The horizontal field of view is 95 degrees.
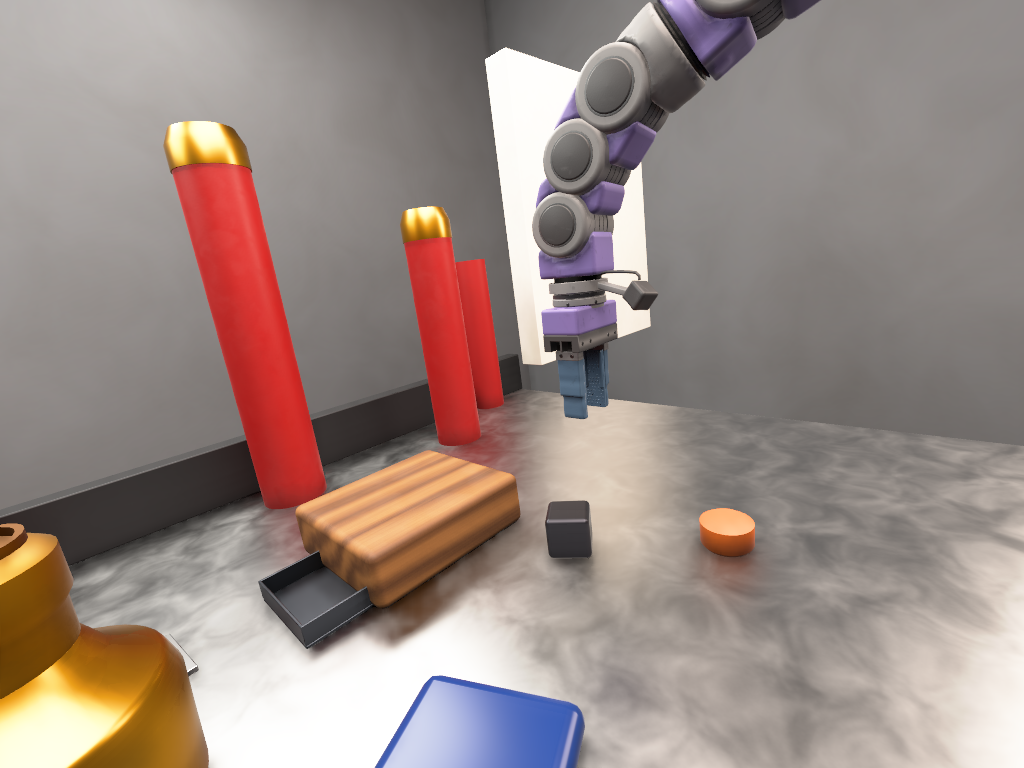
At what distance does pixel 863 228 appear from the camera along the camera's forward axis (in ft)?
5.795

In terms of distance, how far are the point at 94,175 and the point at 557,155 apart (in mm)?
1855

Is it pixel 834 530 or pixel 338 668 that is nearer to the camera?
pixel 338 668

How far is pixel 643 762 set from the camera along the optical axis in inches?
12.24

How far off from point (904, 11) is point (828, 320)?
1.042 metres

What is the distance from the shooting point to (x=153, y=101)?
165.4 centimetres

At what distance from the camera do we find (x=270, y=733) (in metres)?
0.367

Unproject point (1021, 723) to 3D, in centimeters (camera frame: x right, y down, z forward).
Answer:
(33.2, 22.1, 30.4)

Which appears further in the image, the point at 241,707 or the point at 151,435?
the point at 151,435

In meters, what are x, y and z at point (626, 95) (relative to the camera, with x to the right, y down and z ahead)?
(0.106, -0.268, 0.434)

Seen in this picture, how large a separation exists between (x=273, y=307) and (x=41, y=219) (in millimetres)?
1417

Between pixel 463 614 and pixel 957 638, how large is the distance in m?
0.415

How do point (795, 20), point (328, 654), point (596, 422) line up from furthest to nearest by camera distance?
1. point (795, 20)
2. point (596, 422)
3. point (328, 654)

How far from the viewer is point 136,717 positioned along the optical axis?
27.5cm

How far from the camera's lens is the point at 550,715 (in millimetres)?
324

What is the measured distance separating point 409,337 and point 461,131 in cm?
120.7

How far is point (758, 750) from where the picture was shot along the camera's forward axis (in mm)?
309

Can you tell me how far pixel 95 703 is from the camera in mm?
269

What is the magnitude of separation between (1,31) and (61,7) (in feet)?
0.623

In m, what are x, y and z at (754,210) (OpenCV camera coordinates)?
(1.038, -0.743, 2.001)

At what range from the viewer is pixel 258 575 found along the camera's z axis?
0.582m

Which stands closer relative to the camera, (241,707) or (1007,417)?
(241,707)

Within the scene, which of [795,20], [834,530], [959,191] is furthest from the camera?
[795,20]
